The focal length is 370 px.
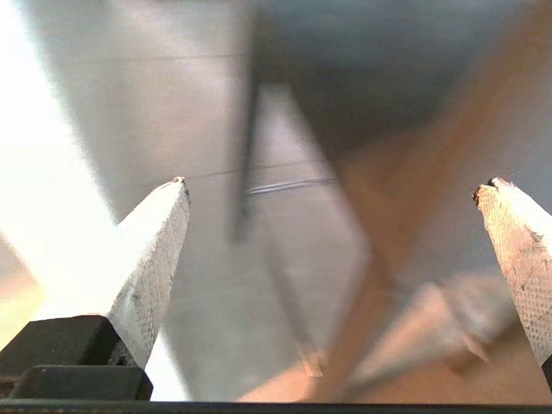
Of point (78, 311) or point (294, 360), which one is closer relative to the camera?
point (78, 311)

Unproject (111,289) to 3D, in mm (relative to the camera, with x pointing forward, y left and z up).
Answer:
(79, 34, -17)

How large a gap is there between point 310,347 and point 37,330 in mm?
770

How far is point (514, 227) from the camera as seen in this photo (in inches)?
3.82

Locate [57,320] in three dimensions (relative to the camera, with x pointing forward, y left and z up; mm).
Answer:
(72, 41, -21)

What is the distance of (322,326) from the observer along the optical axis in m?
0.812

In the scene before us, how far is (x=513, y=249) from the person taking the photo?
0.097 m

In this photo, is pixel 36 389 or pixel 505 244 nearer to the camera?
pixel 36 389

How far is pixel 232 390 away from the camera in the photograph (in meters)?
0.716

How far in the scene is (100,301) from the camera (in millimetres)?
76

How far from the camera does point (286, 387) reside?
735 mm

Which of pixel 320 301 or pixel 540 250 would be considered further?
pixel 320 301

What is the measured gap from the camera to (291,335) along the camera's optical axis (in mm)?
793

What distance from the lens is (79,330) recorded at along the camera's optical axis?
70 millimetres

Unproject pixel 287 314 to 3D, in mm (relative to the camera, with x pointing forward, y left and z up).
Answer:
(823, -26, -239)

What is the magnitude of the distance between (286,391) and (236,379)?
0.337ft

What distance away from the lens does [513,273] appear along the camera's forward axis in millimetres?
97

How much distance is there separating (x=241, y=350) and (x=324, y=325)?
0.610 feet

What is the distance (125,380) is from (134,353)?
0.80 inches

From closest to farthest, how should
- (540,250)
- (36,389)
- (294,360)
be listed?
(36,389) → (540,250) → (294,360)

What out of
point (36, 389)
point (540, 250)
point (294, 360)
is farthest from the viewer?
point (294, 360)
